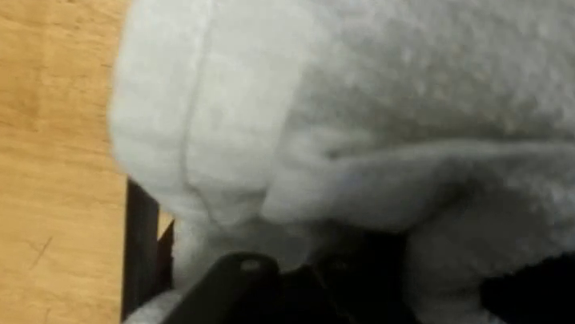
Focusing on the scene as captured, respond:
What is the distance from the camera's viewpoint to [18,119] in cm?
27.8

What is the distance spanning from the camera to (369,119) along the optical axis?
116mm

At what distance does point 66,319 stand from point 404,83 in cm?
25.0

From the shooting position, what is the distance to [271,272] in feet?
0.399

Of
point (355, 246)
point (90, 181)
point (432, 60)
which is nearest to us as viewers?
point (432, 60)

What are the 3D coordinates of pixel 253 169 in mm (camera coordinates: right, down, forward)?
(-7, 2, 125)

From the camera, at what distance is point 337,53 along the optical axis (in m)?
0.114

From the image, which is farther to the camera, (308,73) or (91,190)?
(91,190)

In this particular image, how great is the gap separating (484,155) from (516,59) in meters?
0.019

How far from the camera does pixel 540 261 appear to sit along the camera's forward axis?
0.123 metres

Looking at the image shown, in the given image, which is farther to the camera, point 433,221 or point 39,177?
point 39,177

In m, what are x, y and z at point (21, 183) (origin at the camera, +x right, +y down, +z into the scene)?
(-0.125, 0.010, 0.285)

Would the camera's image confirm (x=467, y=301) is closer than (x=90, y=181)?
Yes

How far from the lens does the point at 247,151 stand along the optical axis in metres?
0.124

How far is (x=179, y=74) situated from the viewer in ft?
0.417

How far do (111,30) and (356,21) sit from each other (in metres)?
0.181

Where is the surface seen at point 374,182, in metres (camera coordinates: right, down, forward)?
(0.017, 0.004, 0.116)

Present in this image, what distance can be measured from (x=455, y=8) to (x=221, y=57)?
1.90 inches

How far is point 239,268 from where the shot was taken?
12.5 cm

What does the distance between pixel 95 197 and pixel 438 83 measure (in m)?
0.214

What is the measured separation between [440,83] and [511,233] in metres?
0.033

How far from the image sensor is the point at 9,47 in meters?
0.270

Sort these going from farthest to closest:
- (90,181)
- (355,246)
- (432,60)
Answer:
(90,181), (355,246), (432,60)
